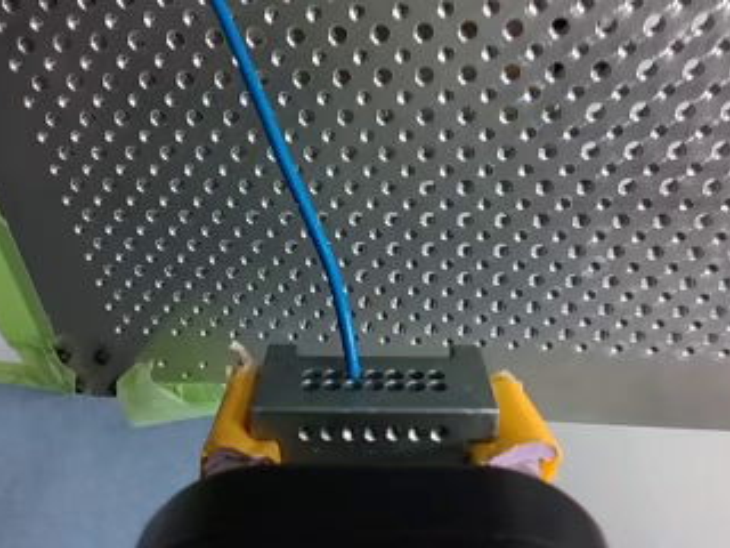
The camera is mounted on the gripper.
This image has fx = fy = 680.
the spot at (53, 44) depth from viewpoint:
35 cm
estimated depth of the spot at (147, 329):
46 cm
more distant: the spot at (550, 240) or the spot at (605, 524):
the spot at (605, 524)
